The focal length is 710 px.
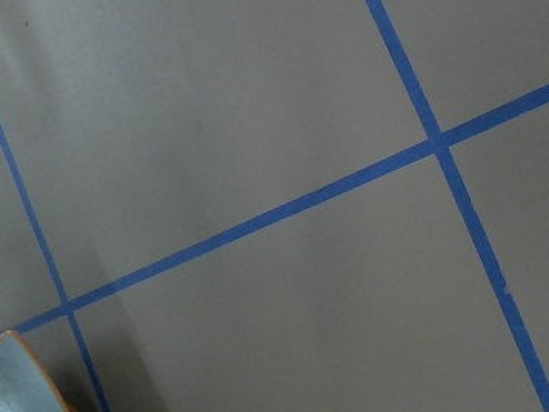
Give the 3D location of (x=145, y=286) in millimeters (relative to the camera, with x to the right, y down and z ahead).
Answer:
(-110, 69, 618)

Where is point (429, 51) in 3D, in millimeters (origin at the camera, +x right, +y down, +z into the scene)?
(99, -98, 442)

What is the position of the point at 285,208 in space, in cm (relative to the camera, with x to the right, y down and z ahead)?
(0.8, 0.2, 52.5)

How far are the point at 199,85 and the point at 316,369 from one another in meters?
0.234

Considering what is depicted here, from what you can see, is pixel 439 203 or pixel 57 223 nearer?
pixel 439 203

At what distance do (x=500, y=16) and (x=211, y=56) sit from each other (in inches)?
8.68

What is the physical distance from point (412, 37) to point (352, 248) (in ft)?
0.495

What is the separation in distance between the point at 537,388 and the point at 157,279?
1.036 feet

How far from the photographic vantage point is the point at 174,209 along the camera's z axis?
0.585 meters

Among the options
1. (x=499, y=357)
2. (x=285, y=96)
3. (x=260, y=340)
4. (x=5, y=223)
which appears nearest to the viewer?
(x=499, y=357)

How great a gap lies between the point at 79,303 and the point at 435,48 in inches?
16.14

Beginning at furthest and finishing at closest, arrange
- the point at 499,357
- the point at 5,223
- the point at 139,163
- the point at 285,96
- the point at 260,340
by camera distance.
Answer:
1. the point at 5,223
2. the point at 139,163
3. the point at 260,340
4. the point at 285,96
5. the point at 499,357

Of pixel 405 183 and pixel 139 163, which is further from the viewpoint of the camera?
pixel 139 163

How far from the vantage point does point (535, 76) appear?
41.0 centimetres

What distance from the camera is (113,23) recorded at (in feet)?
1.924

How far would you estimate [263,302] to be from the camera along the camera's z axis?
55.1 centimetres

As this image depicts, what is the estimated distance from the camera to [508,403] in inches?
17.95

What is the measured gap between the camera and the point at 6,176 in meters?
0.695

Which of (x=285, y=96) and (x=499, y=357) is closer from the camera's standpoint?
(x=499, y=357)

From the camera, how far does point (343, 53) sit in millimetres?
476

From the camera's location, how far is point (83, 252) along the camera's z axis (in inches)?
25.75

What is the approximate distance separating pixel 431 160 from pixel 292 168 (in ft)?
0.349

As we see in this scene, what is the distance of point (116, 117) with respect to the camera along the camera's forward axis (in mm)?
603
